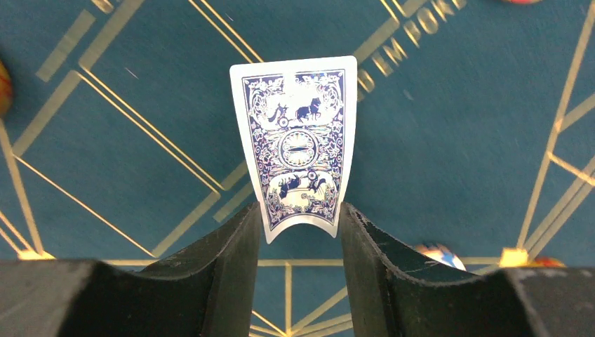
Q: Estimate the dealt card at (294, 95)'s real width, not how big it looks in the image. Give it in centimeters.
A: Roughly 5.1 centimeters.
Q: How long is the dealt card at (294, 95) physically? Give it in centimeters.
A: Roughly 7.9 centimeters.
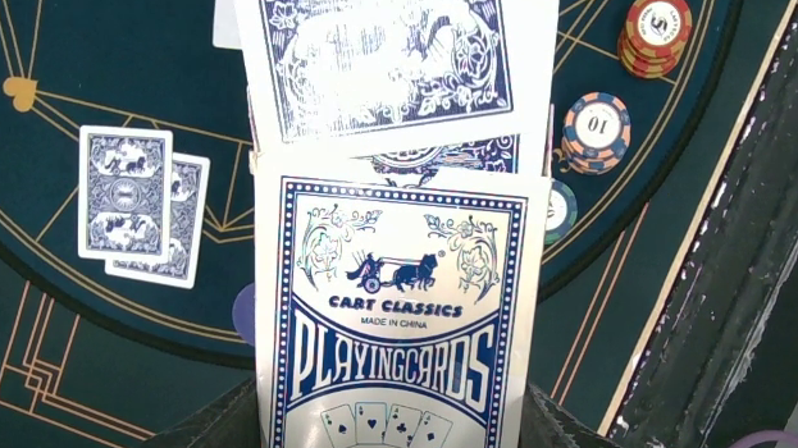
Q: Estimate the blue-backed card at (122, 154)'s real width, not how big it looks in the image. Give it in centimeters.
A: Roughly 6.1 centimeters.
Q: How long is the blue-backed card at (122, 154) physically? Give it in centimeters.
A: Roughly 8.8 centimeters.
